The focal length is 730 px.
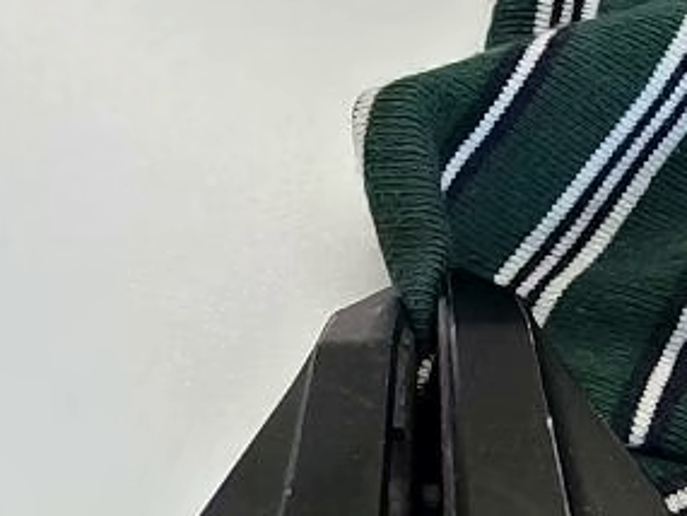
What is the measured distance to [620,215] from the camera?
10.0 centimetres

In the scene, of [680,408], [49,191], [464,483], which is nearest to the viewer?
[464,483]

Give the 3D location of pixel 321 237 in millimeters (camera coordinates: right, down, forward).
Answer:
(-3, -3, 120)

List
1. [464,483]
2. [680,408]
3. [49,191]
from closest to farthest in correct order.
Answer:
[464,483], [680,408], [49,191]

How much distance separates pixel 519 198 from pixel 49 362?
2.93 inches

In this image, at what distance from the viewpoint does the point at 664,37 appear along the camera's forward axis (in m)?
0.10

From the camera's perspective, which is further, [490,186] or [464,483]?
[490,186]

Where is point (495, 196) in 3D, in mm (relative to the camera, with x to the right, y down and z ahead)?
(21, -9, 100)

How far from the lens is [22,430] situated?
4.29 inches

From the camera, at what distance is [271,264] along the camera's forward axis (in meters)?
0.12

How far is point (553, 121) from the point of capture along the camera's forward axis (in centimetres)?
10.3

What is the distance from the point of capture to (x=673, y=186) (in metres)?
0.10

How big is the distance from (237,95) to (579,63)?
0.199 ft

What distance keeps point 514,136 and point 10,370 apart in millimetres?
83

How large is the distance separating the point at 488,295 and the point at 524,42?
44 mm

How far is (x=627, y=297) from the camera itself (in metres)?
0.10

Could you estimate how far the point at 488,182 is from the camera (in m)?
0.10

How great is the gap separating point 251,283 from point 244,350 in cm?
1.1

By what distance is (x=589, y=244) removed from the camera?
0.327ft

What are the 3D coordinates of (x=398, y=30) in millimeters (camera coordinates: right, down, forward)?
(11, -44, 140)

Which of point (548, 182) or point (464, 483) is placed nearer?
point (464, 483)
